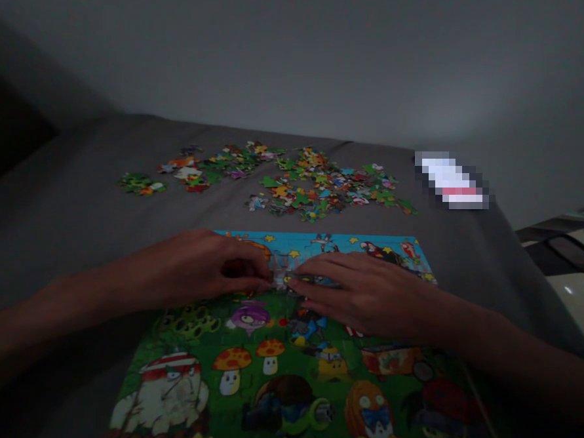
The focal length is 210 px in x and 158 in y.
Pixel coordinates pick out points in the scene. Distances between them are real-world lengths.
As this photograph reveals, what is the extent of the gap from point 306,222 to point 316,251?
2.18 inches

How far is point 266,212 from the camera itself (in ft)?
0.938

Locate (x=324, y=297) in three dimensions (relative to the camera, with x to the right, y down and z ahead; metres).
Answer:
(0.028, 0.090, 0.176)

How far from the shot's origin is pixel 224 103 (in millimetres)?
395

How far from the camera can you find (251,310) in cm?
19.9

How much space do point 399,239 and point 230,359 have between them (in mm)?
255

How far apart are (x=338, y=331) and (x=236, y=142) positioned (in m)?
0.392

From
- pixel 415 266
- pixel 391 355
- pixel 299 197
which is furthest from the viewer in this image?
pixel 299 197

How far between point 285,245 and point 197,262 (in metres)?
0.117

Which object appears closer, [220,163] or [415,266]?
[415,266]

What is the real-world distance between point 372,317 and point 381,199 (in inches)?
9.23

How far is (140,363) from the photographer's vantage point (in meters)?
0.162

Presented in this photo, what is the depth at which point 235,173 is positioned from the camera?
1.048 feet

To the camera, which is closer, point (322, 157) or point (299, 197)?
point (299, 197)

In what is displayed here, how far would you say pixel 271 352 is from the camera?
177 millimetres

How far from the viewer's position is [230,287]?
183 mm

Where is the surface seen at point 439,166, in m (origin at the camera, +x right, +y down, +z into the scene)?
(0.263, -0.124, 0.370)

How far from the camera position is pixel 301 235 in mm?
267

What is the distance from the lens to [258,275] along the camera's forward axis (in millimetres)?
214

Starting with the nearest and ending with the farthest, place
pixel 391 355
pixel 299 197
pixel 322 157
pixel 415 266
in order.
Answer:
1. pixel 391 355
2. pixel 415 266
3. pixel 299 197
4. pixel 322 157

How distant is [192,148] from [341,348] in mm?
402

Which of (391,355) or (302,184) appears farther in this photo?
(302,184)

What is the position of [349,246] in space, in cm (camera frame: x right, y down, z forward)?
(7.3, 4.7, 26.2)
